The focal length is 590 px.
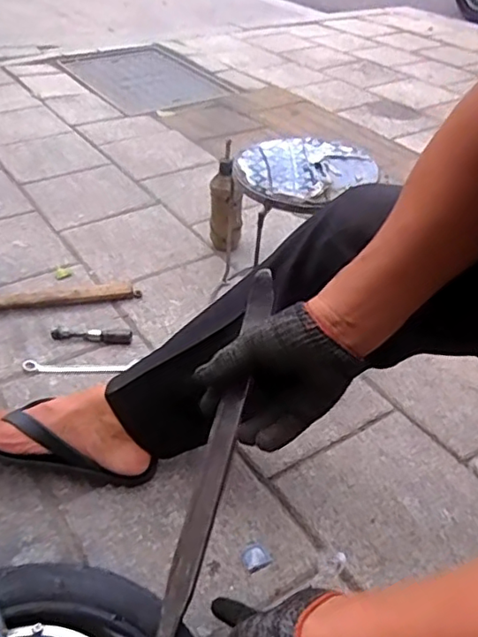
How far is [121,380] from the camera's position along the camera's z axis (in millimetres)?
721

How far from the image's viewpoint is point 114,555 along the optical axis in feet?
2.256

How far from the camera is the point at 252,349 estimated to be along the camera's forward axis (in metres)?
0.540

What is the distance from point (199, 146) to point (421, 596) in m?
1.419

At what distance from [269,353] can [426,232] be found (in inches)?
6.74

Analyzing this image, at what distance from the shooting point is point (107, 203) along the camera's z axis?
133.9 cm

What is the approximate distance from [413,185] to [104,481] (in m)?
0.541

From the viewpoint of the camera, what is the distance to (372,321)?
1.634 feet

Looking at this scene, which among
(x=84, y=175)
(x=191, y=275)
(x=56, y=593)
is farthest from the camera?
(x=84, y=175)

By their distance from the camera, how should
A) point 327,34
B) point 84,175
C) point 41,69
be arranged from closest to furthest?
point 84,175 < point 41,69 < point 327,34

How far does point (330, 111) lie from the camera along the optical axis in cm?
183.3

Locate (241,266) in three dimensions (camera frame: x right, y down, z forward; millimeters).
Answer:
(5, -104, 1182)

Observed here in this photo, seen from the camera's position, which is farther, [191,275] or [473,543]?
[191,275]

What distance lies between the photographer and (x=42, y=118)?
5.546 feet

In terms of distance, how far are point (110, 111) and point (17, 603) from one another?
158.2 centimetres

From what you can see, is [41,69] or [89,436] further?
[41,69]

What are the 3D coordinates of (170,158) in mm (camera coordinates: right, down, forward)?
(-181, -417, 1543)

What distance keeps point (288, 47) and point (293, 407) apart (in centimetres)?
216.4

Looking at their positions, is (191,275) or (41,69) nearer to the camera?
(191,275)

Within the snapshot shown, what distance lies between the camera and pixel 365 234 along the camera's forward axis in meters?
0.560

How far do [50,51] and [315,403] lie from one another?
210.9 centimetres

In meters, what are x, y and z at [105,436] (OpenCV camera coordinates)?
(-0.168, 0.149, 0.732)

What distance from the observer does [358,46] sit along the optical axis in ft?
7.766
